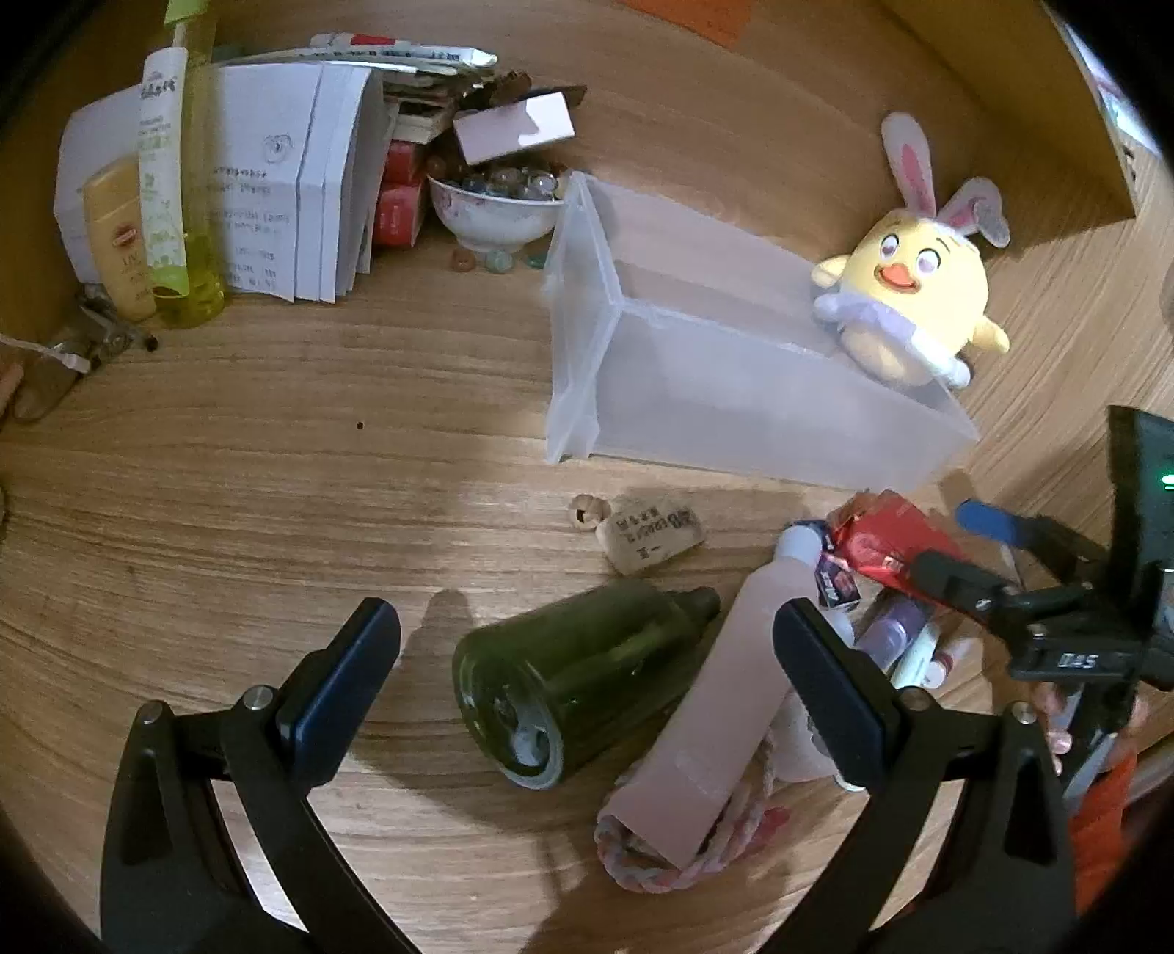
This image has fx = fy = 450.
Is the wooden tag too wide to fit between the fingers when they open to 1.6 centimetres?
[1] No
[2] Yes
[2]
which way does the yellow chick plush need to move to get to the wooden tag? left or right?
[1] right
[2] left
[2]
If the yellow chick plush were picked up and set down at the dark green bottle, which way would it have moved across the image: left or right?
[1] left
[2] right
[1]
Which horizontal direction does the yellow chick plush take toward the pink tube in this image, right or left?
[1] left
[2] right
[1]
